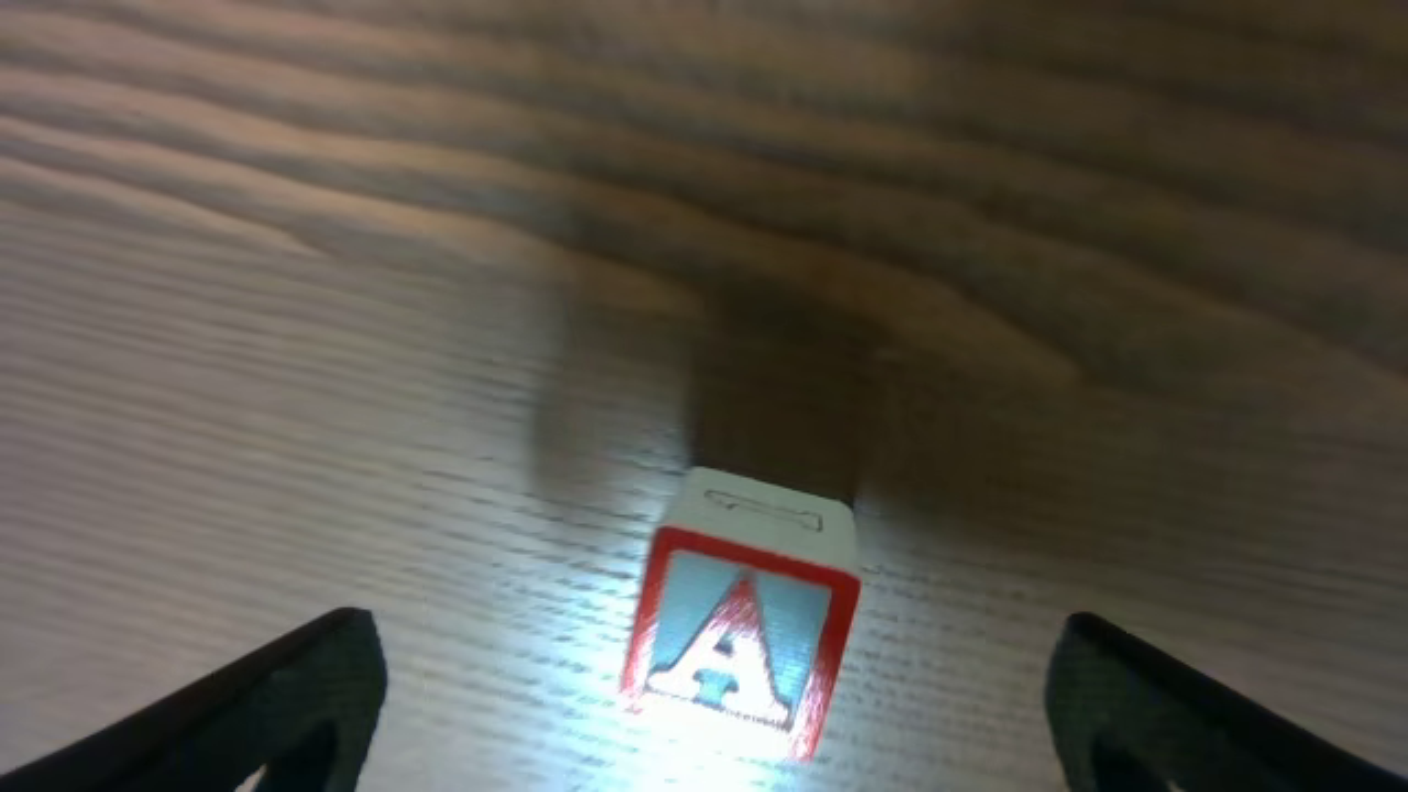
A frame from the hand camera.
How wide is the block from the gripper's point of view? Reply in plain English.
It measures about 29 mm.
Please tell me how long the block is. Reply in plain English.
close to 40 mm
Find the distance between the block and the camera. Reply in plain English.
Maybe 97 mm.
